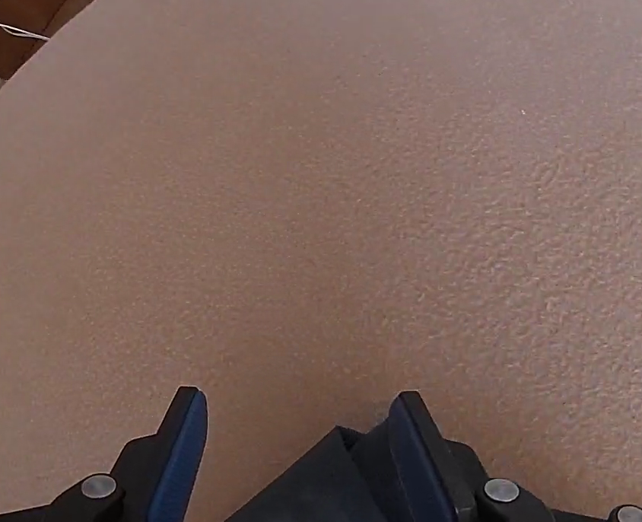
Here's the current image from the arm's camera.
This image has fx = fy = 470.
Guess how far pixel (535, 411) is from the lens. 134 millimetres.
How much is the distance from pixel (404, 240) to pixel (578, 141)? 86 millimetres.
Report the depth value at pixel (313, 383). 157 millimetres.
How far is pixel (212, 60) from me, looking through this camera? 244 millimetres.
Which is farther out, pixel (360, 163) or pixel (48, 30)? Pixel (48, 30).
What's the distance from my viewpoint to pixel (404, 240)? 169 millimetres.
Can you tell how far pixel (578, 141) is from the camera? 166 millimetres.
